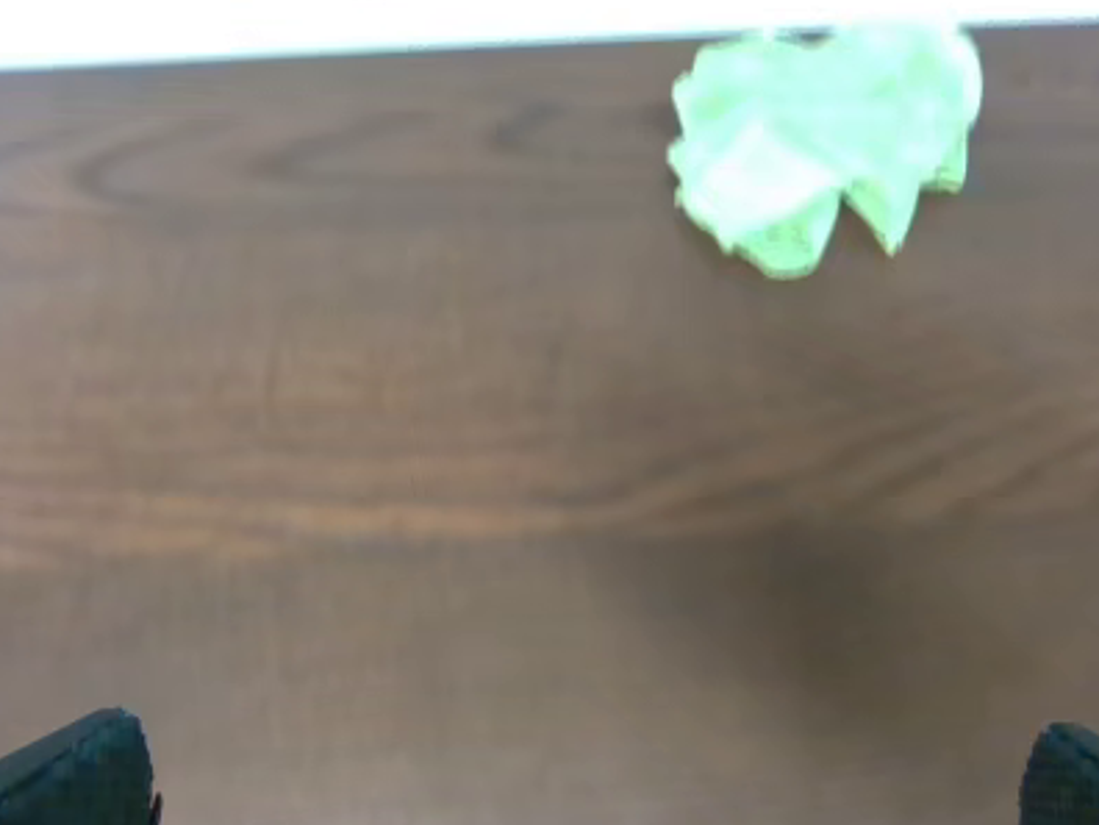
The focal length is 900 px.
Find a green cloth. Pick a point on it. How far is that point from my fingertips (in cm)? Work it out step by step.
Where the fingertips would meet: at (575, 791), depth ≈ 9.5 cm
Green cloth: at (828, 118), depth ≈ 48.0 cm
Forward = object depth - fingertip depth = 48.0 - 9.5 = 38.5 cm
Right of the fingertips ≈ 13.5 cm
Down from the fingertips ≈ -21.8 cm
Distance = √(forward² + right² + down²) = √(38.5² + 13.5² + (-21.8)²) = 46.3 cm
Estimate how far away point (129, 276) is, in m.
0.469
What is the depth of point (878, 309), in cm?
45.0
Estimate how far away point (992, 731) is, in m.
0.345
